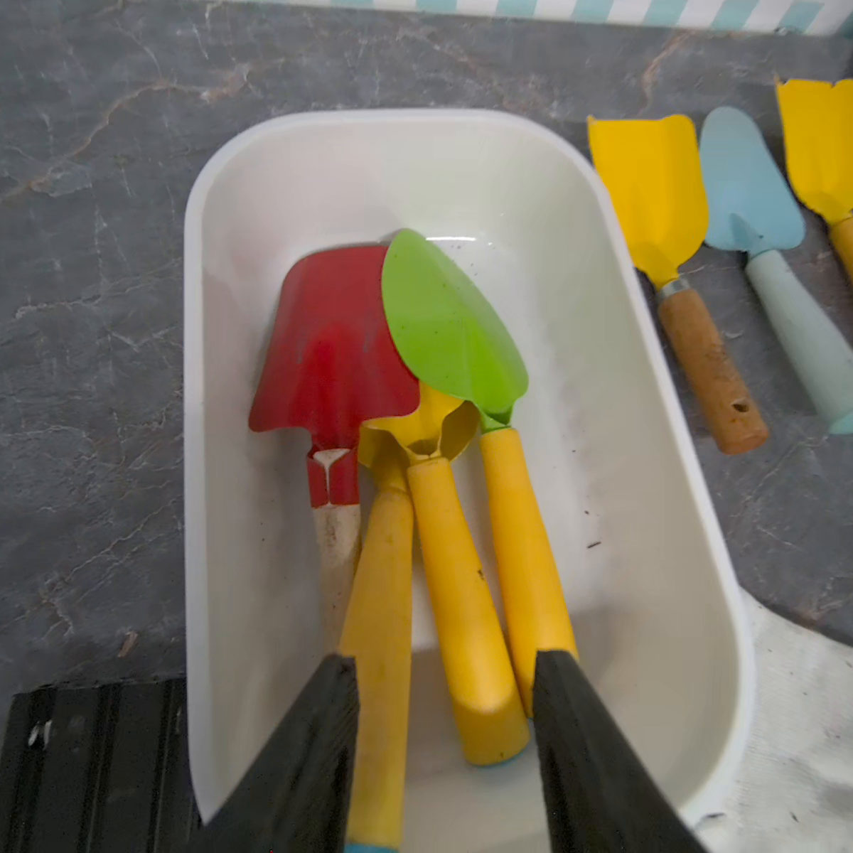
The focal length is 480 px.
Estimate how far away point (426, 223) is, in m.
0.238
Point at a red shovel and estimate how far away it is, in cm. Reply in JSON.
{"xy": [340, 380], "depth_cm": 18.9}
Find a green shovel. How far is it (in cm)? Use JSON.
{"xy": [453, 342], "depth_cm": 19.9}
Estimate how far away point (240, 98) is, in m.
0.270
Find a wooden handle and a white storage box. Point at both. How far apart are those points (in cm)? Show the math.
Wooden handle: pixel (733, 419), depth ≈ 21.8 cm
White storage box: pixel (325, 179), depth ≈ 20.2 cm
Difference in the image plane ≈ 20.6 cm
Depth difference = 21.8 − 20.2 = 1.6 cm
Distance = √(difference in the image plane² + depth difference²) = √(20.6² + 1.6²) = 20.7 cm
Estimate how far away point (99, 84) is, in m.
0.258
